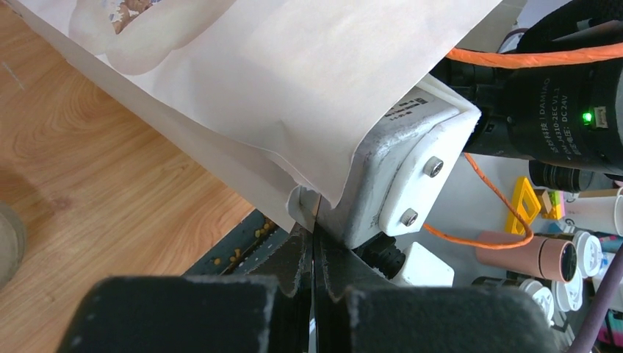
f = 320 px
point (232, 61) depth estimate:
3.9in
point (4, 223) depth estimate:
7.5in
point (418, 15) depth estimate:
3.5in
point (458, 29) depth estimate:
3.3in
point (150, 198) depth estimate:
11.6in
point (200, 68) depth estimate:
4.1in
